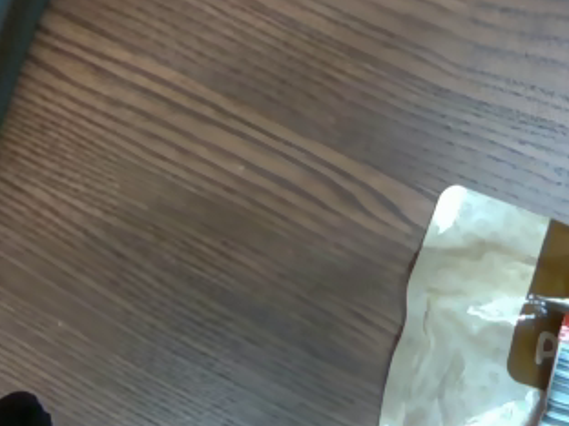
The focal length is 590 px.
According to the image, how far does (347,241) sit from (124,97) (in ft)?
0.358

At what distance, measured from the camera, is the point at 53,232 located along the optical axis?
0.262 m

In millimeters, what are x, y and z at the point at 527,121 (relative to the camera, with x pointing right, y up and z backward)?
(96, 36, -224)

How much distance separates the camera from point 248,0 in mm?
241

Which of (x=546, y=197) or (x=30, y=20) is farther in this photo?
(x=30, y=20)

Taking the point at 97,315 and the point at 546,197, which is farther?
the point at 97,315

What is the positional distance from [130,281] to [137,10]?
112mm

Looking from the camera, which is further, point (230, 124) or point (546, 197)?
point (230, 124)

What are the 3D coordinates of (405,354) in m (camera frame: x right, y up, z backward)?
(0.049, -0.057, -0.236)

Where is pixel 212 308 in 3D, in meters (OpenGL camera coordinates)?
(-0.029, -0.040, -0.251)

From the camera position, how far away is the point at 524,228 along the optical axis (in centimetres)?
22.5

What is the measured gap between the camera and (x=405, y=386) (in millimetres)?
236

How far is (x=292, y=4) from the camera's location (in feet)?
0.782

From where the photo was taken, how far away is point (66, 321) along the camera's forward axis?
0.864ft

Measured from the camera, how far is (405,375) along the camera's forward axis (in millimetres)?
236

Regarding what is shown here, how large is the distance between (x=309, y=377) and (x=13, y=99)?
0.170 m

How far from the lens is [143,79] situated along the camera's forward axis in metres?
0.251

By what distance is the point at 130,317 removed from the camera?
258 millimetres

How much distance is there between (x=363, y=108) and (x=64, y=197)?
0.131m

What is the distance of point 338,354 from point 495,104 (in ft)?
0.391

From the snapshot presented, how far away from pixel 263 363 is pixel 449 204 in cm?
10.1
